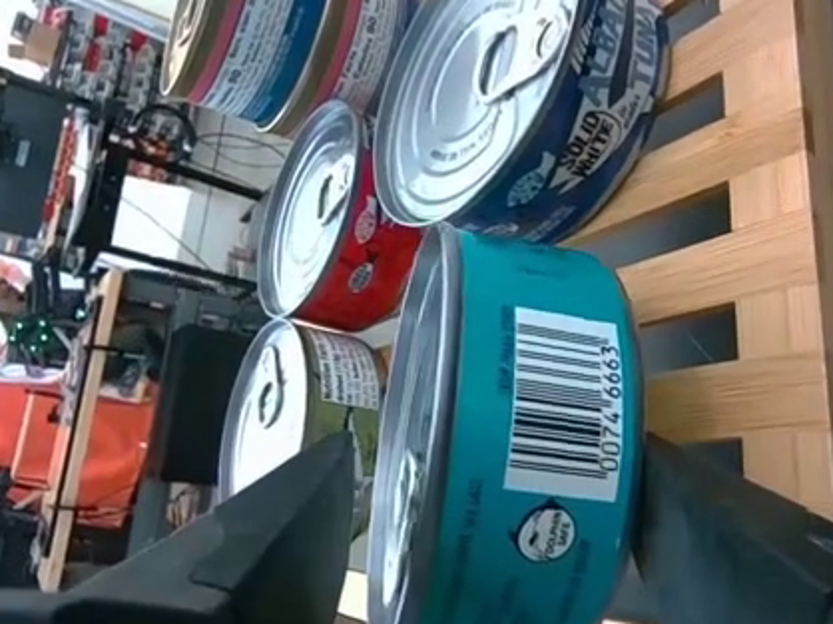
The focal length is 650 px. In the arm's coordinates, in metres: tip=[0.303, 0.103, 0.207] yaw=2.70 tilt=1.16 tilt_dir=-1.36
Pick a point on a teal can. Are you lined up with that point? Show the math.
Teal can: pixel (515, 459)
Where the gripper would land if lowered straight down: (489, 457)
Offset right in the image ≈ 0.013 m
Offset up in the image ≈ -0.005 m
Image right, in the arm's axes = (cos(yaw), sin(yaw)) = (cos(2.70), sin(2.70)) = (-0.904, 0.427)
Image up, in the arm's axes = (-sin(yaw), cos(yaw)) = (-0.427, -0.904)
Move = offset right × image right + offset up × image up = 0.013 × (-0.904, 0.427) + (-0.005) × (-0.427, -0.904) = (-0.010, 0.010) m
New position = tip + move = (0.303, 0.103) + (-0.010, 0.010) = (0.293, 0.113) m
Length of the move = √((-0.010)² + 0.010²) = 0.014 m
Lined up (within 0.02 m)? 0.014 < 0.02, so yes
